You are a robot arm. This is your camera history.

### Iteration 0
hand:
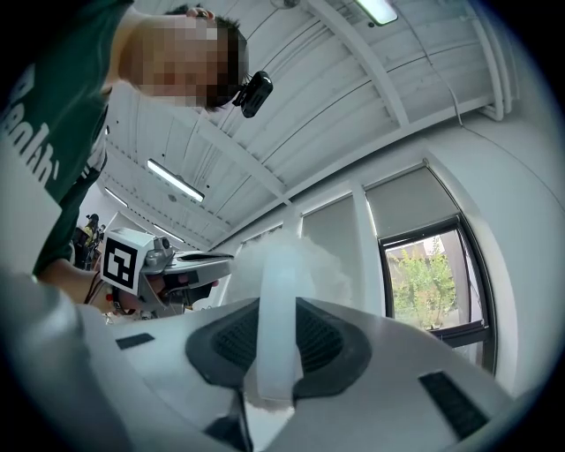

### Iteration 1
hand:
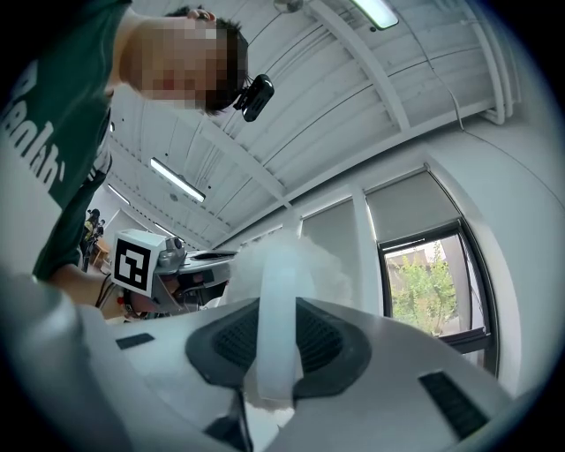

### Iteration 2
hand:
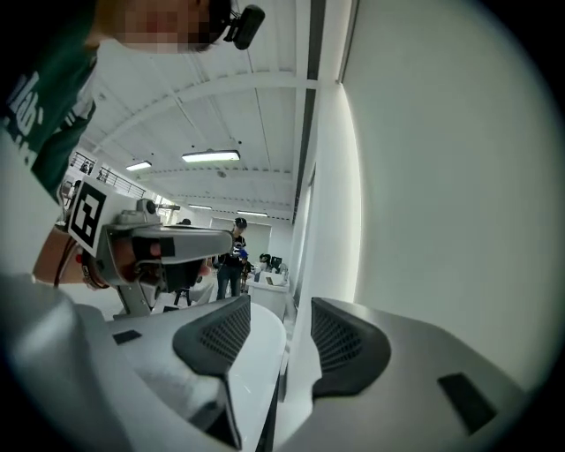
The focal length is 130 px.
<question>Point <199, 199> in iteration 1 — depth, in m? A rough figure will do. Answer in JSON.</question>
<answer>{"estimate_m": 1.9}</answer>
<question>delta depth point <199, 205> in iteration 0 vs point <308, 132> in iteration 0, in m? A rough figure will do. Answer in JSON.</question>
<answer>{"estimate_m": 1.3}</answer>
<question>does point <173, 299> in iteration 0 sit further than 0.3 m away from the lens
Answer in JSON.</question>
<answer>{"estimate": false}</answer>
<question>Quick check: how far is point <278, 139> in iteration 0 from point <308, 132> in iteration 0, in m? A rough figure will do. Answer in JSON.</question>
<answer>{"estimate_m": 0.3}</answer>
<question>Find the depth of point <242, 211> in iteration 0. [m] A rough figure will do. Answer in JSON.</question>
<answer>{"estimate_m": 2.5}</answer>
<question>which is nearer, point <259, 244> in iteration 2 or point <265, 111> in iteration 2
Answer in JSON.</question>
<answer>{"estimate": "point <265, 111> in iteration 2"}</answer>
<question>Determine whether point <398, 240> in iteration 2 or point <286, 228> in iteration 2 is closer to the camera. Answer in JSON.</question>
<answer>{"estimate": "point <398, 240> in iteration 2"}</answer>
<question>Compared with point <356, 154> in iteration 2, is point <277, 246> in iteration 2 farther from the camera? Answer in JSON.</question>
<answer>{"estimate": true}</answer>
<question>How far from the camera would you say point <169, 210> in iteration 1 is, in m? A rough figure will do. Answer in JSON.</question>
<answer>{"estimate_m": 3.0}</answer>
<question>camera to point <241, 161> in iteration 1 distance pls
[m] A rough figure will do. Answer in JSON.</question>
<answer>{"estimate_m": 1.5}</answer>
